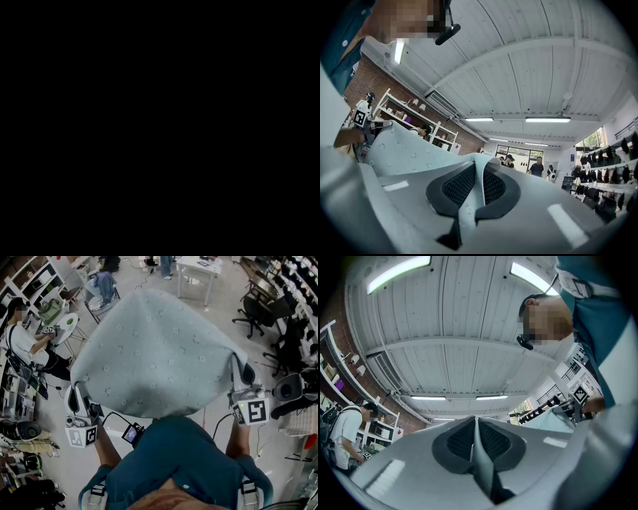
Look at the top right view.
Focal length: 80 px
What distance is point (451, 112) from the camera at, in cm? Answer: 311.5 cm
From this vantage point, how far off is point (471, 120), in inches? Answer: 121.7 in
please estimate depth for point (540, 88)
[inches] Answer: 51.6 in
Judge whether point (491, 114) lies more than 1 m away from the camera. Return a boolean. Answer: True
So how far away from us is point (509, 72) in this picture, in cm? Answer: 126.4 cm
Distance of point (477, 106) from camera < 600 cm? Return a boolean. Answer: True
